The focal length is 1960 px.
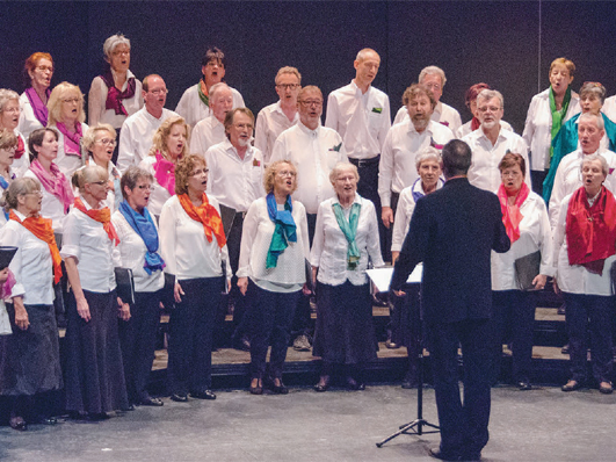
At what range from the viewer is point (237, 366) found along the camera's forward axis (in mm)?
13411

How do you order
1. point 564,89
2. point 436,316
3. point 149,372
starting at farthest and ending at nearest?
1. point 564,89
2. point 149,372
3. point 436,316

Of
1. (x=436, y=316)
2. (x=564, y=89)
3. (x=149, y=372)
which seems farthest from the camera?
(x=564, y=89)

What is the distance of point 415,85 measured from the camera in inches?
568

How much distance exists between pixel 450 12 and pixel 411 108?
3906 mm

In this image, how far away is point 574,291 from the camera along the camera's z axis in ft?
42.6

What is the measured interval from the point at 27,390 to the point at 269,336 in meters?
2.46

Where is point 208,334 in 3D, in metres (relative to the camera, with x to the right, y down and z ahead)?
(-0.65, 0.67, 12.70)

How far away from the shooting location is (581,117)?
44.8 feet

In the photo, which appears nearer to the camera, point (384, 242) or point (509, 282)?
point (509, 282)

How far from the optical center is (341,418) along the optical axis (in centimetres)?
1178

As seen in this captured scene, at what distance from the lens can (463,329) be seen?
977 cm

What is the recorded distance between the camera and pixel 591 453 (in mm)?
10206

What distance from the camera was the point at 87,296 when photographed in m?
11.6

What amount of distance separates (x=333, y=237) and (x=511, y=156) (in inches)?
52.5

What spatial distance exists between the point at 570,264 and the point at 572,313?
0.34 m

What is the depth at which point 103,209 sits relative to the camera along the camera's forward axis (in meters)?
11.5

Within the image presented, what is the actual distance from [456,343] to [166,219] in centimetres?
317

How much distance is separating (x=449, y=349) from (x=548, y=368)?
157 inches

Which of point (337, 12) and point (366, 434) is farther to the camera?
point (337, 12)

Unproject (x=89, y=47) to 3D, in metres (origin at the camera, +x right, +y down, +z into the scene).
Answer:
(-1.85, -1.56, 16.62)

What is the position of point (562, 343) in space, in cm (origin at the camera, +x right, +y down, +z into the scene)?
(189, 83, 1451)
